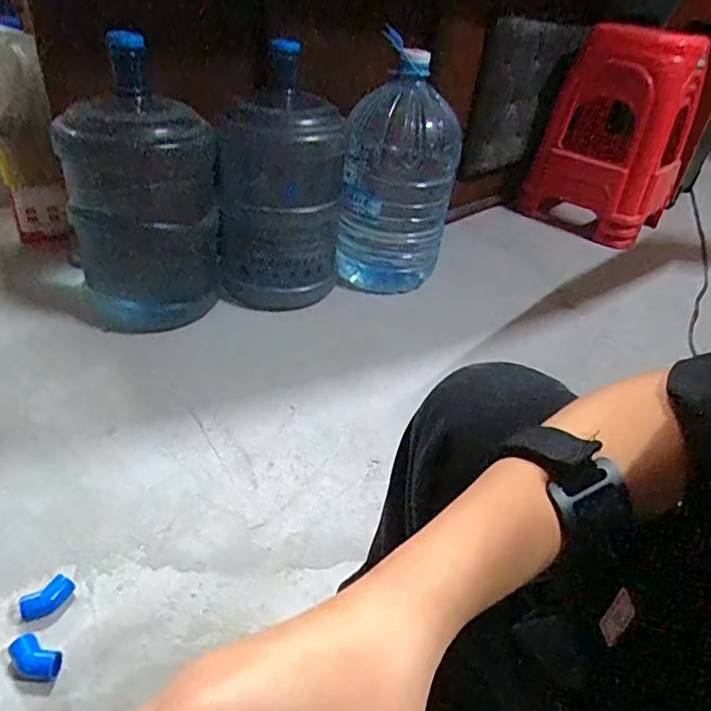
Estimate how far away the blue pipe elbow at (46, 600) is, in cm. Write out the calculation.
Edge pixels: (20, 617), (74, 582)
Physical span ≈ 7.0 cm
Span in pixels = √((74 - 20)² + (617 - 582)²) = 64 px
Focal length ≈ 570 px
Distance = focal length × physical span / span in pixels = 570 × 7.0 / 64 = 62.3 cm
